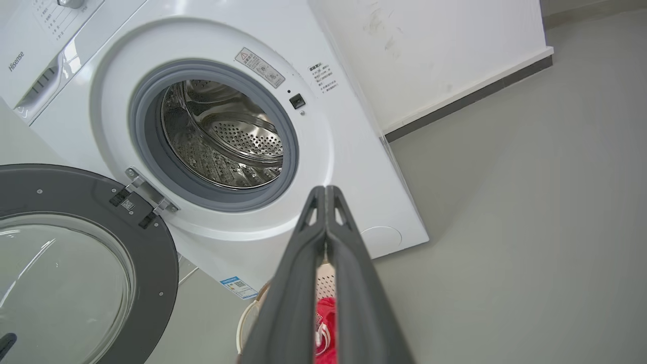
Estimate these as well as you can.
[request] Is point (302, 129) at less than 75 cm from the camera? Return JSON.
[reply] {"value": true}
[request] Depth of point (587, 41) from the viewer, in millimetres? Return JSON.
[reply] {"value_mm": 877}
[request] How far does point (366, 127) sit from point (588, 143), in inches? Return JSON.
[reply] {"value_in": 24.3}
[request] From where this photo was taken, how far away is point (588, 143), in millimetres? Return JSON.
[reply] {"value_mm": 598}
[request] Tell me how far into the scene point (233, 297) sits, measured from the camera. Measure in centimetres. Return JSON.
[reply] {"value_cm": 89.2}
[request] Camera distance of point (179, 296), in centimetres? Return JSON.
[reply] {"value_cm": 109.6}
